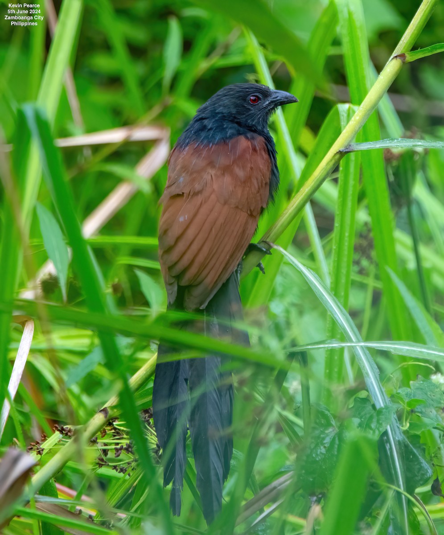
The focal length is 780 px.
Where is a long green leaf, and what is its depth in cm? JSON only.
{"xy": [341, 252], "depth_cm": 67.3}
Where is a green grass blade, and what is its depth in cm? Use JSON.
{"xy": [287, 143], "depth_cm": 74.7}
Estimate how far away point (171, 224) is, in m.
0.703
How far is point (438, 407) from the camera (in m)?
0.542
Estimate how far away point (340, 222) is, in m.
0.679
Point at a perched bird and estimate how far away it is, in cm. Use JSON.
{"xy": [210, 273], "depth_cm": 67.8}
